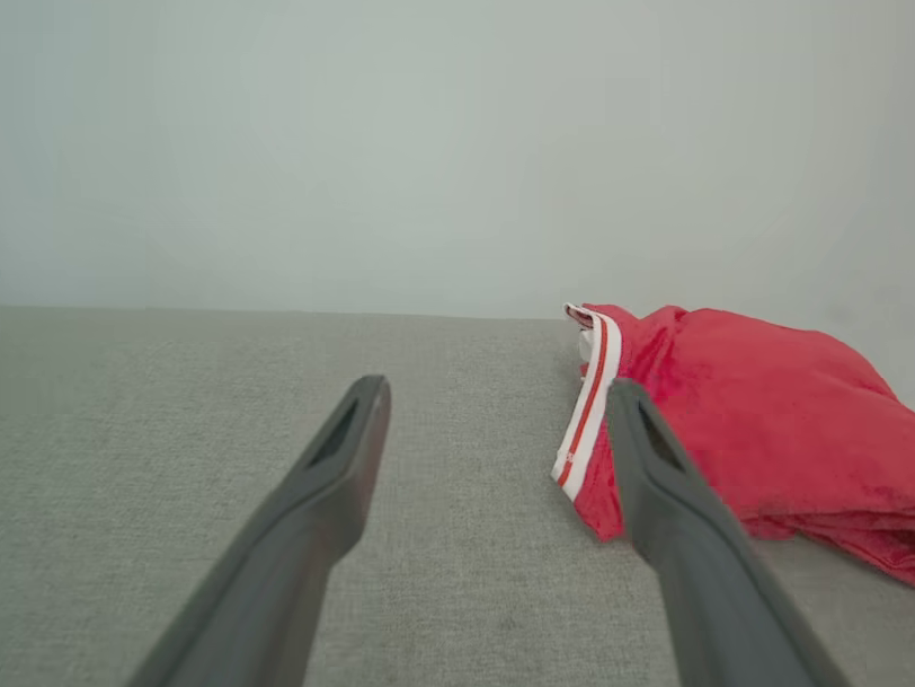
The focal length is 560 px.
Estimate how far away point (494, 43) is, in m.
0.568
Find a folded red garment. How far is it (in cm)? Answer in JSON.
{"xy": [788, 440], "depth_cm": 26.7}
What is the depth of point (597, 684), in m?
0.213
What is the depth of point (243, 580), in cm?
6.7
